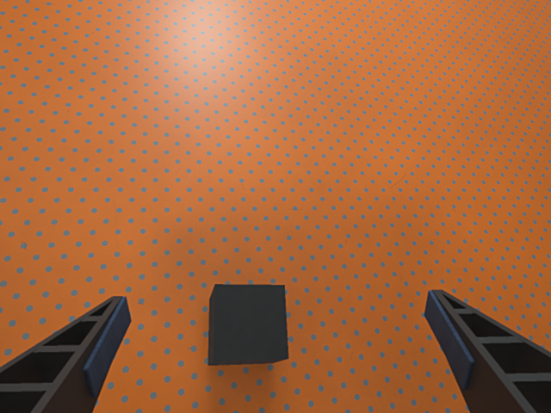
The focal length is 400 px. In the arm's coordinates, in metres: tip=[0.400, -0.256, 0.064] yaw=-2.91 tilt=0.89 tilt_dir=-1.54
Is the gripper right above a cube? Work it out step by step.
Cube: at (247, 324)
Spot straight below the gripper: (251, 327)
Offset right in the image ≈ -0.002 m
Offset up in the image ≈ 0.001 m
Image right, in the arm's axes = (cos(yaw), sin(yaw)) = (cos(-2.91), sin(-2.91)) = (-0.973, -0.230)
Image up, in the arm's axes = (-sin(yaw), cos(yaw)) = (0.230, -0.973)
Move = offset right · image right + offset up · image up = -0.002 · (-0.973, -0.230) + 0.001 · (0.230, -0.973) = (0.002, -0.001) m
Target = tip + move = (0.400, -0.256) + (0.002, -0.001) = (0.402, -0.257) m
Length of the move = √(0.002² + (-0.001)²) = 0.002 m
Lined up (within 0.02 m)? 0.002 < 0.02, so yes
